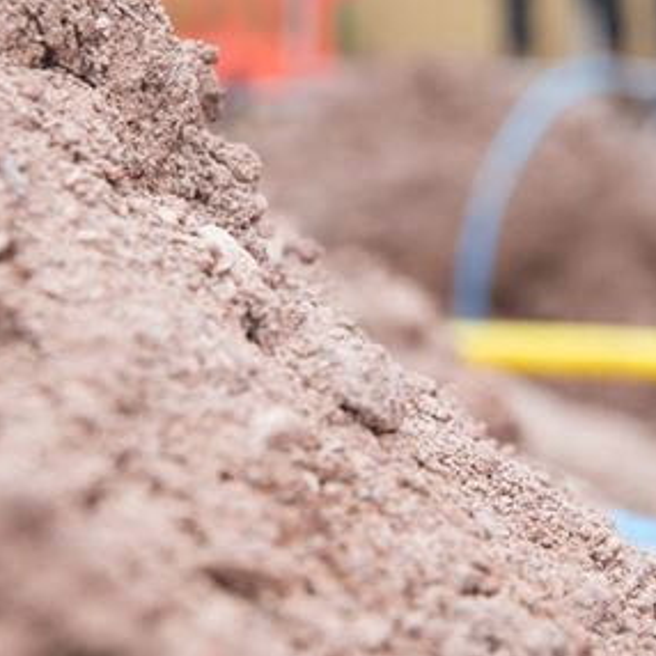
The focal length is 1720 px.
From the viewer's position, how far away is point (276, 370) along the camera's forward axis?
3.16 feet

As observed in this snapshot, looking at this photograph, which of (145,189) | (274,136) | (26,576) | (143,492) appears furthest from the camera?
(274,136)

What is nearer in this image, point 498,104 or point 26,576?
point 26,576

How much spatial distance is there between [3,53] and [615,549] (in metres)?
0.50

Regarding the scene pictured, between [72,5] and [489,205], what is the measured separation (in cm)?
425

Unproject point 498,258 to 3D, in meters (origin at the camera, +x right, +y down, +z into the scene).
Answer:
(0.54, -0.22, 5.48)

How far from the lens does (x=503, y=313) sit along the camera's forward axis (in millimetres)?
5584

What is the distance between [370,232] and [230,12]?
2407mm

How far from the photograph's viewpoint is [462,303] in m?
5.03

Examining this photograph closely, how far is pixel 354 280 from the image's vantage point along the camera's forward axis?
258cm

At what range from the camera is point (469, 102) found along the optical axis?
19.2 ft

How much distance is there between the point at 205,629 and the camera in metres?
0.75

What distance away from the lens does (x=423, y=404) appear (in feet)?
3.70

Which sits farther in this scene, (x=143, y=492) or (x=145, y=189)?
(x=145, y=189)

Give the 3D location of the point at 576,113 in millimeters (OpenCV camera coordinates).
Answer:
(840, -723, 5791)

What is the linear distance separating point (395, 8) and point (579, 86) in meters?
2.41

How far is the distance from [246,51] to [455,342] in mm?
5098

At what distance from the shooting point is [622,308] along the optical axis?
219 inches

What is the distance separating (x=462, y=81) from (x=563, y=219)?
0.70 m

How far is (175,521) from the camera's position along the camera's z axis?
805 mm

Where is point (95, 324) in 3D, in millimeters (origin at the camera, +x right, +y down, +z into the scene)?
(-117, -2, 869)

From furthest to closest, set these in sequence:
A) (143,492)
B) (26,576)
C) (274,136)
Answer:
(274,136), (143,492), (26,576)

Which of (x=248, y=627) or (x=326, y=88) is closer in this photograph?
(x=248, y=627)
